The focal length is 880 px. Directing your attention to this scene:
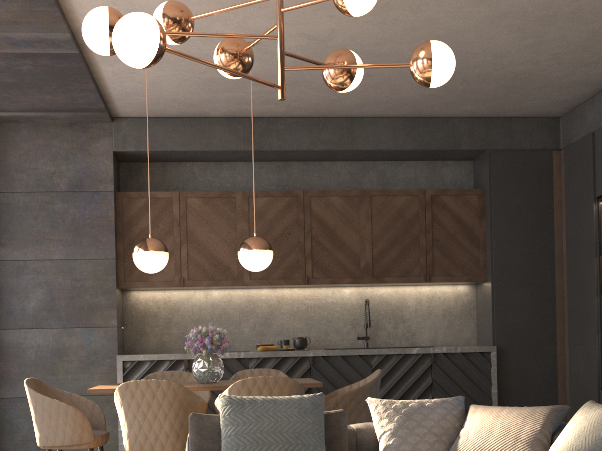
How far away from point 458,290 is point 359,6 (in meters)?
5.31

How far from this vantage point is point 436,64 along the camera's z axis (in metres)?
3.76

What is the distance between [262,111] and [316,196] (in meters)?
0.91

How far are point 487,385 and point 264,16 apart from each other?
13.1ft

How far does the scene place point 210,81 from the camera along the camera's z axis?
702 cm

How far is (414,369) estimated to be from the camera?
25.8 feet

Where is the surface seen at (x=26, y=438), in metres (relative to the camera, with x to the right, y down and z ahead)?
(-2.40, 1.85, 7.55)

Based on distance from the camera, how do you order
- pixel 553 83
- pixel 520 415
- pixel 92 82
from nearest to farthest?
pixel 520 415 → pixel 92 82 → pixel 553 83

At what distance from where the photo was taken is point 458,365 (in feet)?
25.9

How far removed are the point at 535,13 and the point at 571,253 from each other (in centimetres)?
289

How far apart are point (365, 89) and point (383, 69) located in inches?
20.5

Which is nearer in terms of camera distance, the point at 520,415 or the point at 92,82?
the point at 520,415

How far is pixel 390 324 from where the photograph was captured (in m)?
8.47

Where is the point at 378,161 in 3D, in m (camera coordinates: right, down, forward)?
(0.75, -0.60, 8.67)

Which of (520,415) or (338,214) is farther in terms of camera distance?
(338,214)

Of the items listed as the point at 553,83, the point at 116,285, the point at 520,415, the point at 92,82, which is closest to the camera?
the point at 520,415

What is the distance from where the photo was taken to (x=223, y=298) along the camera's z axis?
27.4 ft

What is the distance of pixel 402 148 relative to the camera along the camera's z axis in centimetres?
820

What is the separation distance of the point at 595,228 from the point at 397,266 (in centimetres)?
176

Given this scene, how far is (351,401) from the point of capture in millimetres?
5616

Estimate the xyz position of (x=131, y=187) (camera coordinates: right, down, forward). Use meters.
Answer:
(-1.59, -0.35, 8.41)

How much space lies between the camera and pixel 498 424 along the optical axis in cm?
409
